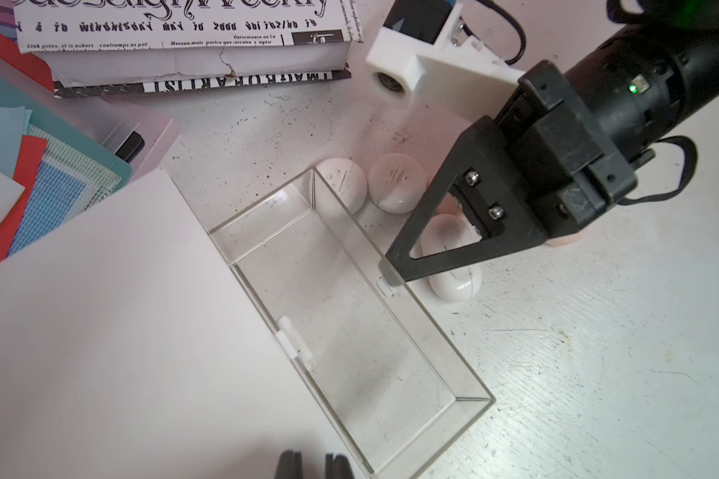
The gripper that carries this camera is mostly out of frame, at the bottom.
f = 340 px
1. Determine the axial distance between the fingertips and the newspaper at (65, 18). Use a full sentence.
The fingertips would come level with the newspaper at (65, 18) after a forward move of 8.9in.
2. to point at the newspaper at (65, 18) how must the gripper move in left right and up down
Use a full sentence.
Aiming the tool tip at the newspaper at (65, 18) without moving forward requires 7.4in left and 5.4in up.
